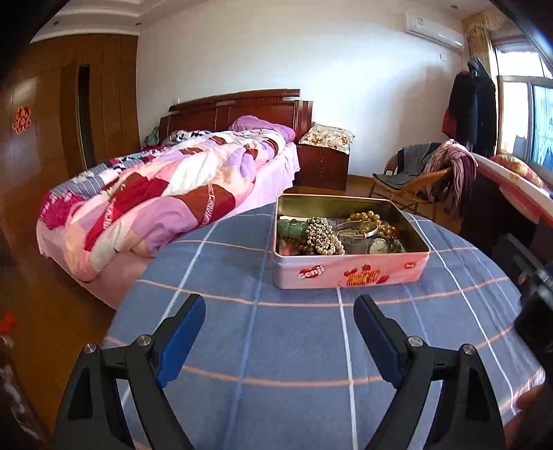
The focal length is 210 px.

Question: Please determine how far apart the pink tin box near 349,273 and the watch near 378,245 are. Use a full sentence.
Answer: Going straight from the pink tin box near 349,273 to the watch near 378,245 covers 6.9 cm.

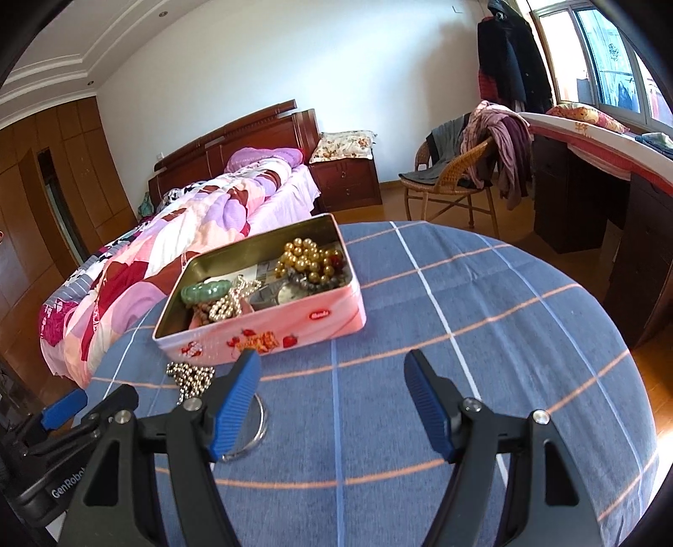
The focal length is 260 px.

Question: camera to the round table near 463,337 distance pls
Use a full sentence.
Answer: In camera coordinates, the round table near 463,337 has a depth of 17.2 cm.

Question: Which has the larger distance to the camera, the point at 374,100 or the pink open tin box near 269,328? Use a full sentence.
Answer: As for the point at 374,100 and the pink open tin box near 269,328, the farther away is the point at 374,100.

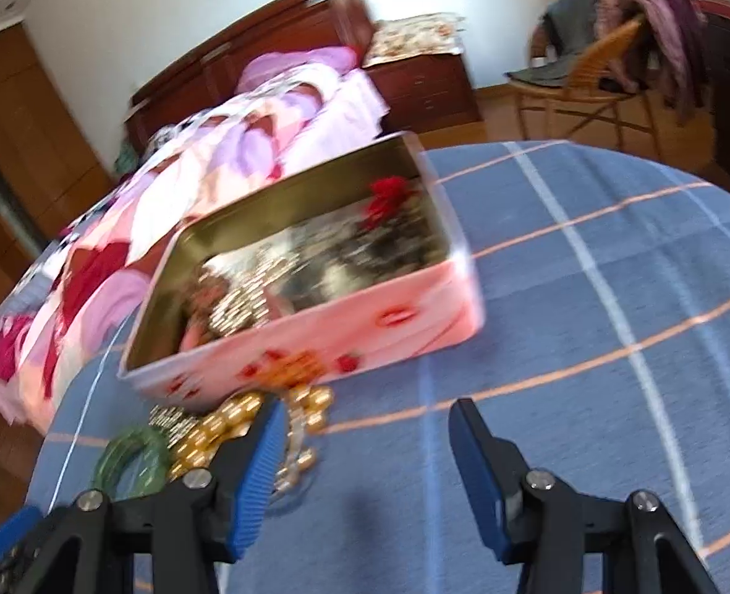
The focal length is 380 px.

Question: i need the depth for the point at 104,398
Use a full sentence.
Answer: Along the camera's viewing axis, the point at 104,398 is 24.2 cm out.

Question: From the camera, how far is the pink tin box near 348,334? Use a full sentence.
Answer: The pink tin box near 348,334 is at a depth of 16.3 cm.

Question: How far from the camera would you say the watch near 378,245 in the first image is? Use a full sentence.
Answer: The image puts the watch near 378,245 in the first image at a depth of 26.1 cm.

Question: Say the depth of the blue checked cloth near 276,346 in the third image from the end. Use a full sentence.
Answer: Relative to the camera, the blue checked cloth near 276,346 in the third image from the end sits at a depth of 17.6 cm.

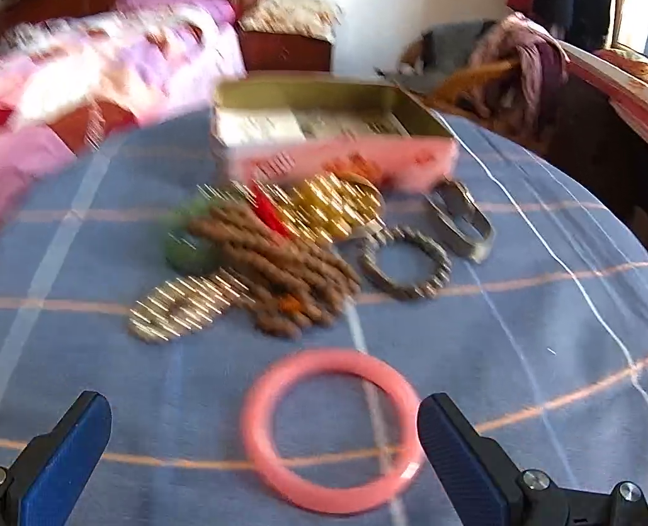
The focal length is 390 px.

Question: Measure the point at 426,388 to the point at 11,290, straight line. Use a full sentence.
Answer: Going straight from the point at 426,388 to the point at 11,290 covers 24.3 cm.

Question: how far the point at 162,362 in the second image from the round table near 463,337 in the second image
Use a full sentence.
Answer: As the crow flies, the point at 162,362 in the second image to the round table near 463,337 in the second image is 29.5 cm.

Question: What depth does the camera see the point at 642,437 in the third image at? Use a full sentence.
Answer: The z-distance from the camera to the point at 642,437 in the third image is 10.3 cm.

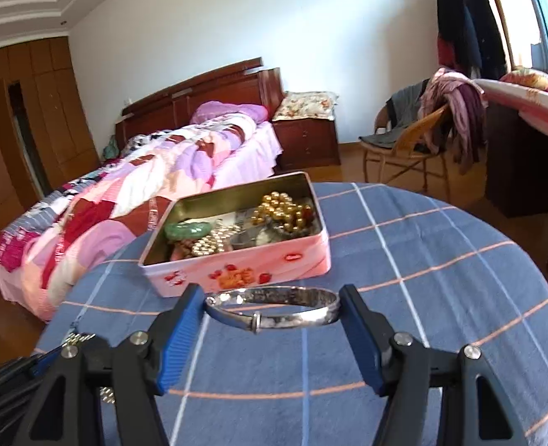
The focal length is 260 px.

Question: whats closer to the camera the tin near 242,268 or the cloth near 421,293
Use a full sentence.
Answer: When the tin near 242,268 and the cloth near 421,293 are compared by distance to the camera, the closer is the cloth.

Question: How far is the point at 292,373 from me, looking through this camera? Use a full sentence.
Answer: The estimated depth of the point at 292,373 from the camera is 16.1 cm.

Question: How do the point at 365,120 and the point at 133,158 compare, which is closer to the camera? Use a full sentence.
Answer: Between the point at 365,120 and the point at 133,158, the lens is nearest to the point at 133,158.

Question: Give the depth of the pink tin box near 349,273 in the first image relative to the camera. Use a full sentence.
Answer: The range from the camera to the pink tin box near 349,273 in the first image is 22.8 cm.

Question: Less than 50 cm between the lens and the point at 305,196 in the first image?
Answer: yes

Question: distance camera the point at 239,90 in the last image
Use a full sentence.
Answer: The distance from the camera to the point at 239,90 in the last image is 209.5 cm.

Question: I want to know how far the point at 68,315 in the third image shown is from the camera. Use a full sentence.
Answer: The point at 68,315 in the third image shown sits 65.8 cm from the camera.

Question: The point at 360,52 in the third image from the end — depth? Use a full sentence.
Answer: Seen from the camera, the point at 360,52 in the third image from the end lies at a depth of 179.6 cm.

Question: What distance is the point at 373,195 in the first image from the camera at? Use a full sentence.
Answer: Seen from the camera, the point at 373,195 in the first image lies at a depth of 203.2 cm.

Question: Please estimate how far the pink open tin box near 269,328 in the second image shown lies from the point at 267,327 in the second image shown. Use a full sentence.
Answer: A straight line from the pink open tin box near 269,328 in the second image shown to the point at 267,327 in the second image shown would be 0.3 cm long.

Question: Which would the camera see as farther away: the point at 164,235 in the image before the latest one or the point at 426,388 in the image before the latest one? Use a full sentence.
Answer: Checking the point at 164,235 in the image before the latest one against the point at 426,388 in the image before the latest one, the farther from the camera turns out to be the point at 164,235 in the image before the latest one.

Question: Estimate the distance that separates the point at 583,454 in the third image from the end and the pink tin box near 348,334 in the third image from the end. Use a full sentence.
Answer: A straight line from the point at 583,454 in the third image from the end to the pink tin box near 348,334 in the third image from the end would be 10.7 cm long.

